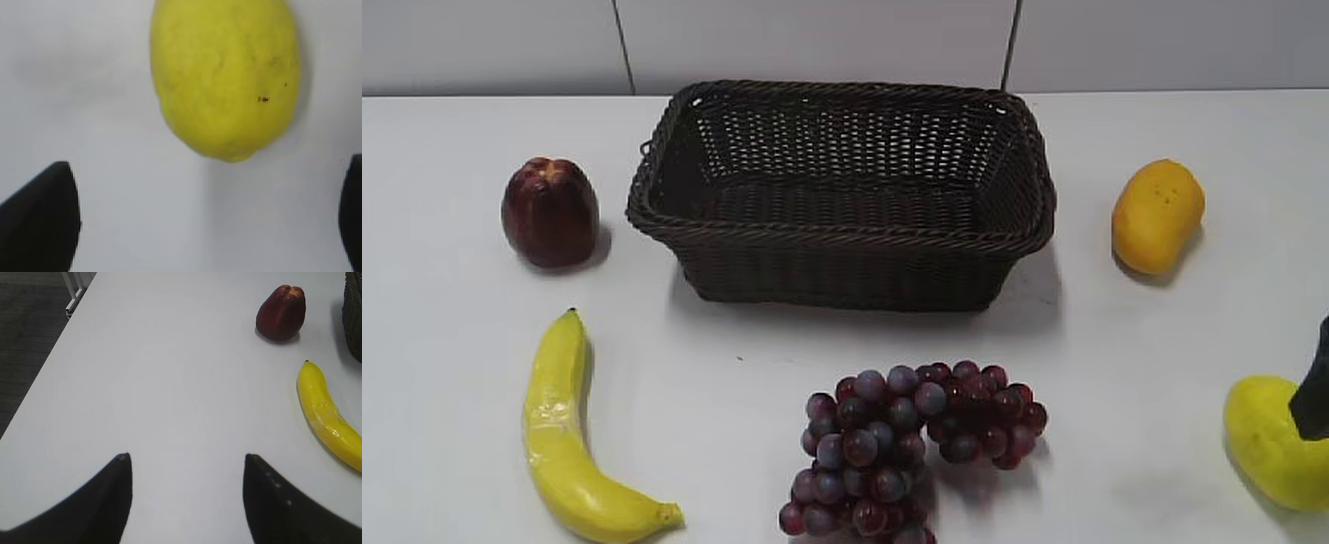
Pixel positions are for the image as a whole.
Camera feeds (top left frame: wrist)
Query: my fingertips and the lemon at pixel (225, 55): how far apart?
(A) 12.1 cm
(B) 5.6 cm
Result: B
